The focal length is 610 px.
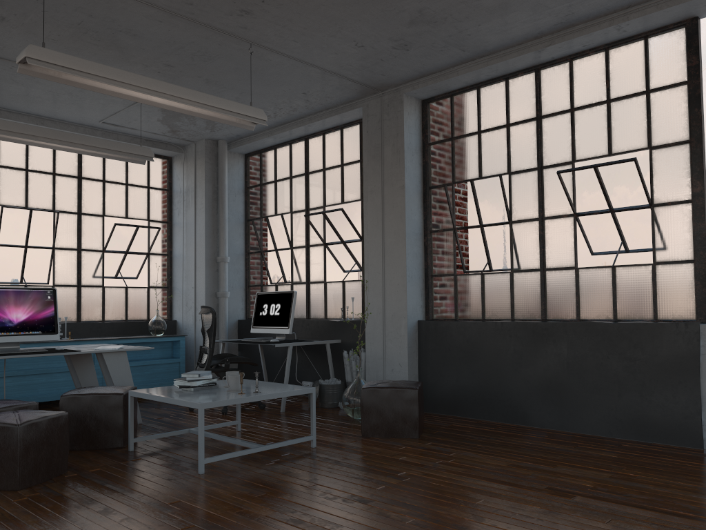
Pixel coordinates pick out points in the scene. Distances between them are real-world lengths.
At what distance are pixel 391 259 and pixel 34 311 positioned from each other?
3.33m

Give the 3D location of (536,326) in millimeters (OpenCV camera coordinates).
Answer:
(1573, 377, 5233)

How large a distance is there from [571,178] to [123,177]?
5725 mm

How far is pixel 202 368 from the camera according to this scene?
624 cm

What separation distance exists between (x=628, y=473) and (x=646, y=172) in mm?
30519

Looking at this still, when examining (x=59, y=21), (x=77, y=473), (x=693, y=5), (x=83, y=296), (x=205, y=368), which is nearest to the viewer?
(x=77, y=473)

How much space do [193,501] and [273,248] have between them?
4.94 metres

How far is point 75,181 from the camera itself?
758cm

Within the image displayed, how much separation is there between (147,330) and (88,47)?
390cm

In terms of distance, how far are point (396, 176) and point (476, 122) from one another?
0.92 meters

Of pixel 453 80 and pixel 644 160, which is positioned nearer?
pixel 453 80

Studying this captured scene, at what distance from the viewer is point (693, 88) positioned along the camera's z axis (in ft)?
14.9

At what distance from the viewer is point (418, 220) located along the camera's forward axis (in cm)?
620

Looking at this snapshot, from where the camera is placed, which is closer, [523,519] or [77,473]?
[523,519]

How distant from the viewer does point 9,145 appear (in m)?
7.06

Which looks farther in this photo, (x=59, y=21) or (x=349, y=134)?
(x=349, y=134)

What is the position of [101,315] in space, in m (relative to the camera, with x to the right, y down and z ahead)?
(-3.19, 0.43, 7.76)

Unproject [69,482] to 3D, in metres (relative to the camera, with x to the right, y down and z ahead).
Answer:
(-1.72, 1.22, 3.71)

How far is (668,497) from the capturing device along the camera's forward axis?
3.27 m

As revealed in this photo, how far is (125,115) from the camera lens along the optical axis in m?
6.97

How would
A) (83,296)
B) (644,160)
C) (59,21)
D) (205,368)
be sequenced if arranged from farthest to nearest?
1. (644,160)
2. (83,296)
3. (205,368)
4. (59,21)

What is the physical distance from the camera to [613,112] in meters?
4.99

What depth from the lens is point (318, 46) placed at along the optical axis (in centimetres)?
520
